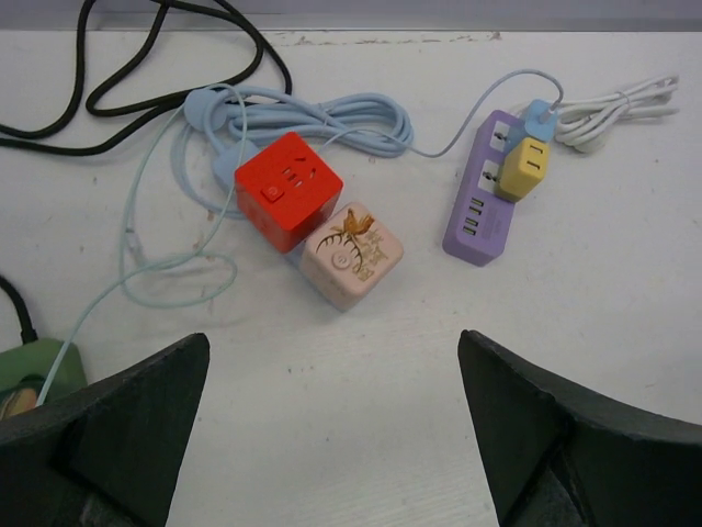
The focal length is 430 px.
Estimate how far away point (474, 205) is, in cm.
39.7
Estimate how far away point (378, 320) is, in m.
0.38
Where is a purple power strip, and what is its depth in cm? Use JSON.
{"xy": [482, 209], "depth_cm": 39.7}
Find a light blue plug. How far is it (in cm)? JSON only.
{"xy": [539, 115], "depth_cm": 38.7}
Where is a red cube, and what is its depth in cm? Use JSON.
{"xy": [287, 190], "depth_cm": 30.5}
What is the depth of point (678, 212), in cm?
48.0
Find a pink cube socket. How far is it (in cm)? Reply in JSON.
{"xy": [351, 255], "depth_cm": 30.1}
